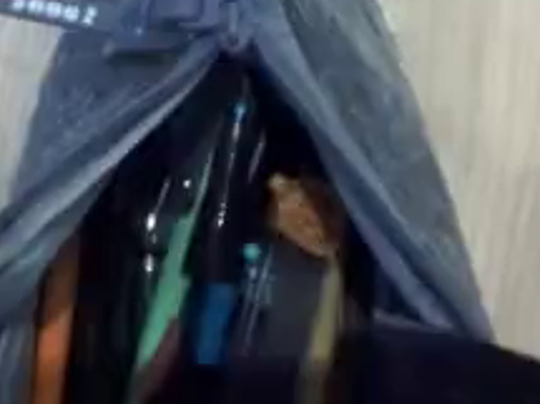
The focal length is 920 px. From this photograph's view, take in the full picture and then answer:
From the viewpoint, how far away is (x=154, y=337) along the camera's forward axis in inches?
9.63

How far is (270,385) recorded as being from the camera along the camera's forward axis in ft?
0.785

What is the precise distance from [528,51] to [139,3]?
13.6 cm

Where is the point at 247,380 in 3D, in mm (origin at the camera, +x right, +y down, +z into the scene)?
(-6, 47, 240)

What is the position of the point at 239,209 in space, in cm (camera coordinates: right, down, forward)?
(-0.8, 0.2, 23.7)

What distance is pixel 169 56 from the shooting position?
21.7 cm

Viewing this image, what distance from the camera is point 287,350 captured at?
0.238 meters

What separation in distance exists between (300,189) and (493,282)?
91 millimetres

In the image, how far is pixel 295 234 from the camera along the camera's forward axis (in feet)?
0.771

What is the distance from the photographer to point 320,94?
0.218 metres

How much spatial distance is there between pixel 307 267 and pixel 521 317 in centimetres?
9.1

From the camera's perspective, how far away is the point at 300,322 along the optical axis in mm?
237

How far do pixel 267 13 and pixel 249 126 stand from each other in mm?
29

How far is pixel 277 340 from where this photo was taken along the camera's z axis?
0.781 ft

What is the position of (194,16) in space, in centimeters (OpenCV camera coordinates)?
(-1.8, -4.3, 21.9)

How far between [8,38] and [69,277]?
0.092 meters

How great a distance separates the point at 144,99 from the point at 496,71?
136 millimetres

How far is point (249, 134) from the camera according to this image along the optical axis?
0.233 metres
